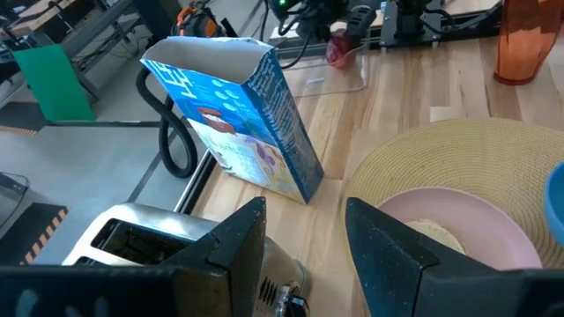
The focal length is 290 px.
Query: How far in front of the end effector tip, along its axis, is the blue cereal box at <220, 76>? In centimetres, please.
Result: 23.3 centimetres
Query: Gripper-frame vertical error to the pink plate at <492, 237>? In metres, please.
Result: 0.156 metres down
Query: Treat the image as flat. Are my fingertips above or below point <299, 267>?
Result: above
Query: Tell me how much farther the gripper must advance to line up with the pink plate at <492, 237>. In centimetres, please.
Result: 20.5 centimetres
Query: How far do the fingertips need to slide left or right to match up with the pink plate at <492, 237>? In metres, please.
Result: 0.250 metres to the right
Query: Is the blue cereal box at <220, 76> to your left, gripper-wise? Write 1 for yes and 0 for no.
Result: 1
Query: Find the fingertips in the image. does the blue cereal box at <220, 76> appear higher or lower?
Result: higher
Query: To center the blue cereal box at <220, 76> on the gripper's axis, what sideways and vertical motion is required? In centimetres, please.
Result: 8.1 centimetres to the left / 3.5 centimetres up
